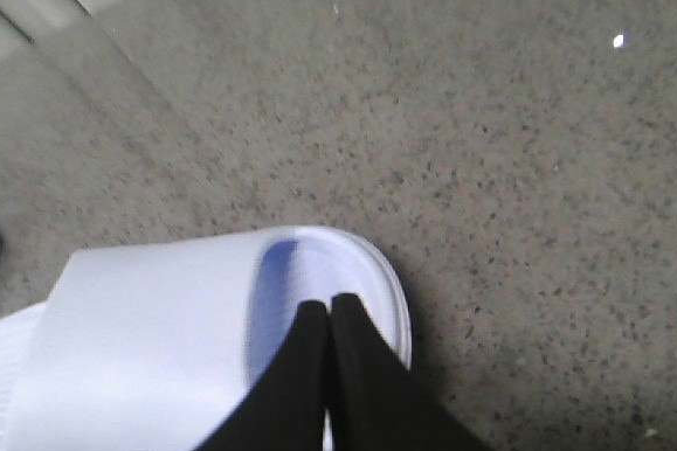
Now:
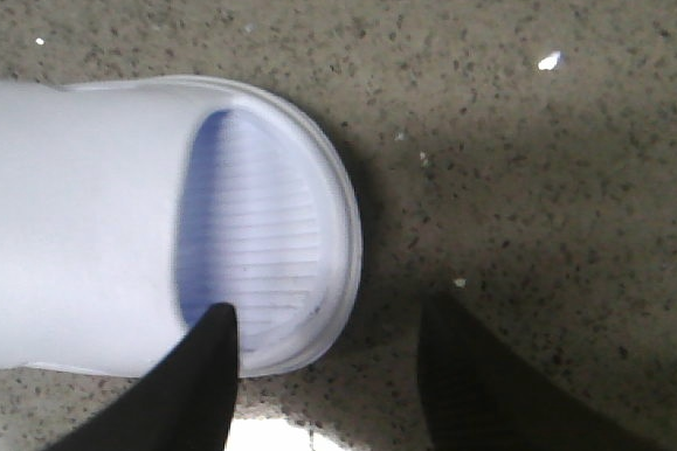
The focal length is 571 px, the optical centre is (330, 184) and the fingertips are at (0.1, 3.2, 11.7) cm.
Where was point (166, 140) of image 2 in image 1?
[240, 261]
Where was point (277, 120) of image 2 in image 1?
[331, 237]
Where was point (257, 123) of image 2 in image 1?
[319, 247]
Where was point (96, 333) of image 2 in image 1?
[179, 415]
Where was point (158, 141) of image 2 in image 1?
[233, 263]
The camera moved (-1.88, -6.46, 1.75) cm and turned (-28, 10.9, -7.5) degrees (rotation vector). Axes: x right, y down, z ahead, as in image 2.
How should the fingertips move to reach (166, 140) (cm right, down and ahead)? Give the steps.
Same point in image 1: (240, 261)
Lens distortion: small
Corrected for the turn = (240, 261) rotated by (28, -10.9, 7.5) degrees = (121, -54)
Parallax in y = -54 - 140 = -194 px
Pixels from centre = -54 - 184 = -238 px
Depth = (focal length · move down - pixels from centre · move ahead) / parallax = (571 · (-6.46) - (-238) · 1.75) / (-194) = (-3688.66 - (-416.5)) / (-194) = -3272.16 / (-194) = 16.9 cm
Right of the camera = (x - centre x) · depth / focal length = (166 - 330) · 16.9 / 571 = -4.9 cm
Down from the camera = (y - centre y) · depth / focal length = (140 - 184) · 16.9 / 571 = -1.3 cm
Offset = (right, down, depth) - fingertips = (-4.9, -1.3, 16.9) - (0.1, 3.2, 11.7) = (-5.0, -4.5, 5.2) cm
Between the fingers? no
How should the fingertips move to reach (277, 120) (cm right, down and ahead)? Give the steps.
Same point in image 1: (331, 237)
Lens distortion: small
Corrected for the turn = (331, 237) rotated by (28, -10.9, 7.5) degrees = (227, -65)
Parallax in y = -65 - 120 = -185 px
Pixels from centre = -65 - 184 = -249 px
Depth = (focal length · move down - pixels from centre · move ahead) / parallax = (571 · (-6.46) - (-249) · 1.75) / (-185) = (-3688.66 - (-435.75)) / (-185) = -3252.91 / (-185) = 17.6 cm
Right of the camera = (x - centre x) · depth / focal length = (277 - 330) · 17.6 / 571 = -1.6 cm
Down from the camera = (y - centre y) · depth / focal length = (120 - 184) · 17.6 / 571 = -2.0 cm
Offset = (right, down, depth) - fingertips = (-1.6, -2.0, 17.6) - (0.1, 3.2, 11.7) = (-1.7, -5.2, 5.9) cm
Between the fingers? no
